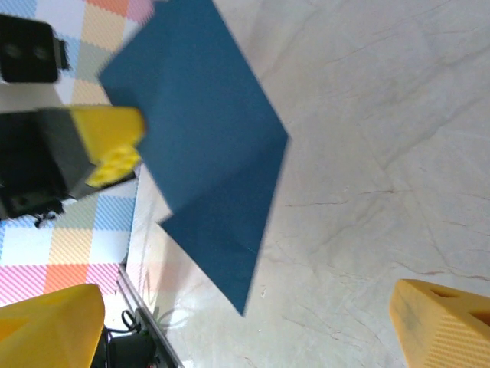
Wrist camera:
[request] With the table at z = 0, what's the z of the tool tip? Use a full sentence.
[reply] To bring its tips level with the table, the hand must descend 13.5 cm.
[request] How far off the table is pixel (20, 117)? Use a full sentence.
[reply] Relative to the table, the height of pixel (20, 117) is 20.9 cm.
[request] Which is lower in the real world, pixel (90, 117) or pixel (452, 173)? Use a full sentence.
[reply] The one that's lower is pixel (452, 173).
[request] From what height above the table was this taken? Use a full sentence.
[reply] The lens's height over the table is 19.1 cm.
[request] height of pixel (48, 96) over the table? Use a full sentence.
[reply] Pixel (48, 96) is 19.6 cm above the table.
